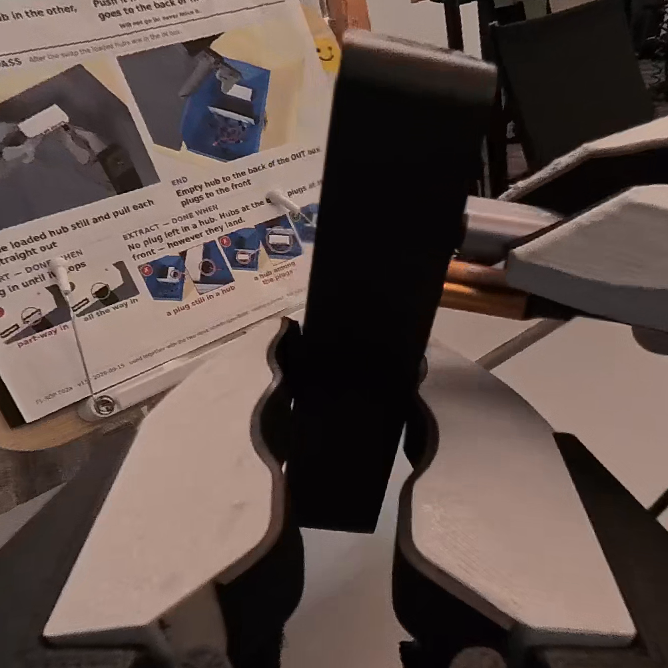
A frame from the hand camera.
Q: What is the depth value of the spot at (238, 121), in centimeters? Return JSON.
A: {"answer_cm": 39.1}
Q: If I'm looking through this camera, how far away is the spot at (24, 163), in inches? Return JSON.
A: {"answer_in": 13.2}
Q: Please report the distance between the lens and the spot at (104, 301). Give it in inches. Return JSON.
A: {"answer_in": 13.7}
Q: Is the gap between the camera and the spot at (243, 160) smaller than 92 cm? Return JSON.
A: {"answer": true}
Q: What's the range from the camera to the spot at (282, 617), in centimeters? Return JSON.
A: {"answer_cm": 7.4}
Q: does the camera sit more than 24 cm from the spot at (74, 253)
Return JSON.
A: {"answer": true}
